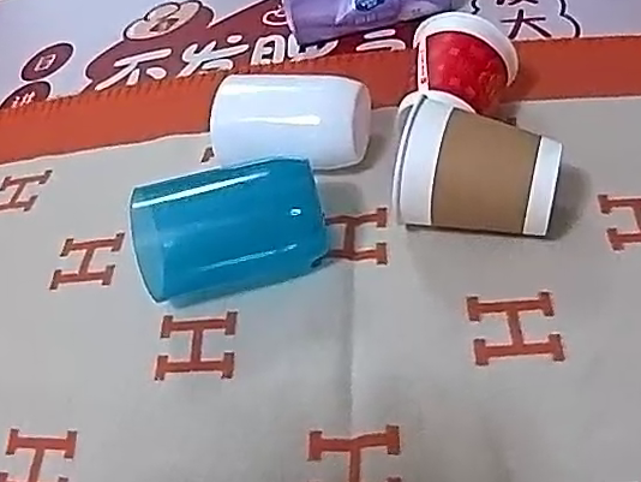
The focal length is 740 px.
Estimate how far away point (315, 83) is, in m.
0.463
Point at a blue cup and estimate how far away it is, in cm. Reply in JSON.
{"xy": [226, 231], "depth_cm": 40.4}
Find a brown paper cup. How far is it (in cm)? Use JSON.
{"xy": [478, 183], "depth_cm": 38.8}
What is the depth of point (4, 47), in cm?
75.2
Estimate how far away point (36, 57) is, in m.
0.711
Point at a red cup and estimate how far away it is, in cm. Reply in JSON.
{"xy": [466, 59], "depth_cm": 44.4}
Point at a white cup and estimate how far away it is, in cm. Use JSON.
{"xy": [292, 123], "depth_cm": 45.7}
